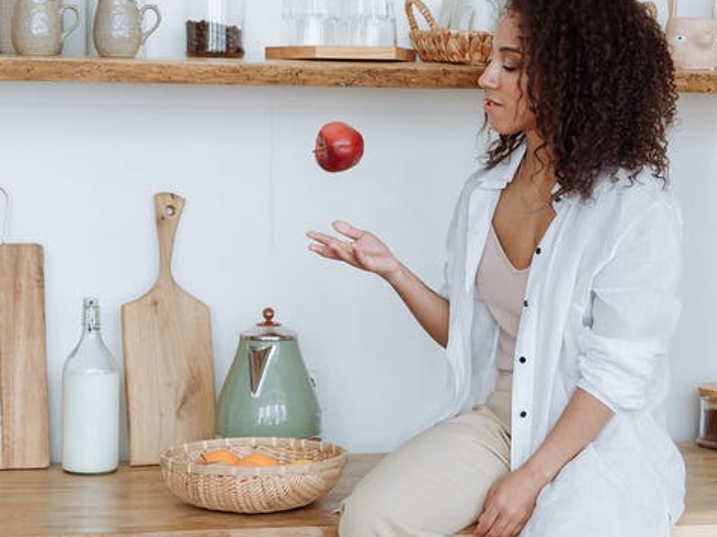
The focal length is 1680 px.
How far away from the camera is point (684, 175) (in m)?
3.22

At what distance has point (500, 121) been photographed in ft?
8.72

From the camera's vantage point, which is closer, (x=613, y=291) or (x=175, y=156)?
(x=613, y=291)

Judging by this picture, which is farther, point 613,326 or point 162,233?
point 162,233

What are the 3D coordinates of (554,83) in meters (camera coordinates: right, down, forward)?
(0.30, -0.28, 2.59)

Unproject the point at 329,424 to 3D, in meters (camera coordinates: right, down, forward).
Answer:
(-0.05, 0.29, 3.14)

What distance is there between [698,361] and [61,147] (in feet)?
4.19

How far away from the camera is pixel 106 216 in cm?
303

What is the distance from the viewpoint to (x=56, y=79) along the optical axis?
2746 millimetres

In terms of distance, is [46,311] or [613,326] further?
[46,311]

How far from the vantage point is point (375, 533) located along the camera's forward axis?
8.11 feet

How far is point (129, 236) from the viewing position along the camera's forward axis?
303 cm

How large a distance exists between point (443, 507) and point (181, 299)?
2.38 ft

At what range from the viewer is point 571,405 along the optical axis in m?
2.56

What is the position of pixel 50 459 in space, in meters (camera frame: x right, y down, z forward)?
(-0.55, 0.34, 3.02)

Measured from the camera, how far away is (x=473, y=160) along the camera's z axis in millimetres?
3129

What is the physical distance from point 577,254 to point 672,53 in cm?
59

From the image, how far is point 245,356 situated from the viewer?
293cm

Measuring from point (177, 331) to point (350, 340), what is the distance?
327mm

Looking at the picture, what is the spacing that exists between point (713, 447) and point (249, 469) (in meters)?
1.04

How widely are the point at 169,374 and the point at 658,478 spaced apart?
0.91 m
